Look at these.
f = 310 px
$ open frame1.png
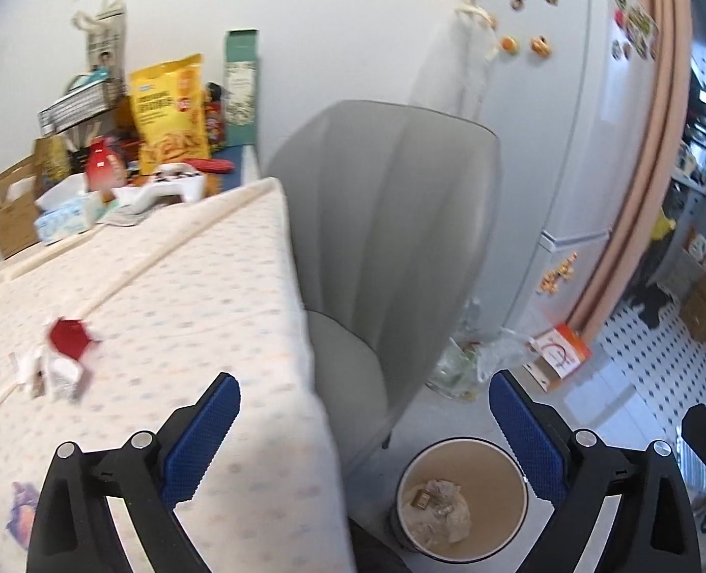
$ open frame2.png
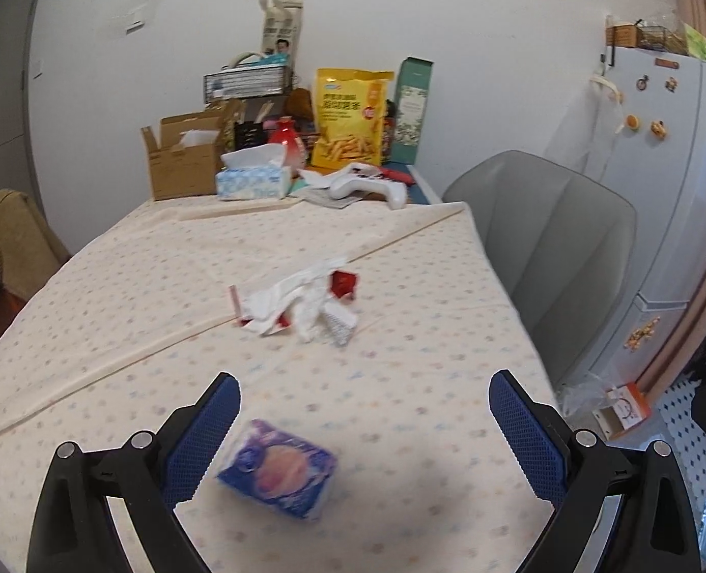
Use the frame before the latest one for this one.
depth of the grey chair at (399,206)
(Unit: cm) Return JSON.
{"estimate_cm": 51.7}

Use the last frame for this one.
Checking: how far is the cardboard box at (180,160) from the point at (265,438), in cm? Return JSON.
{"estimate_cm": 59.4}

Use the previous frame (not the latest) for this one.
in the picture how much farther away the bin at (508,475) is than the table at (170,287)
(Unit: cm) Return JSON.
{"estimate_cm": 14.3}

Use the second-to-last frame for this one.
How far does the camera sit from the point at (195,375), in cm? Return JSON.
{"estimate_cm": 23.4}

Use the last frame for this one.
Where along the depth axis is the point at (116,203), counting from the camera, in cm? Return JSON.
{"estimate_cm": 103.2}

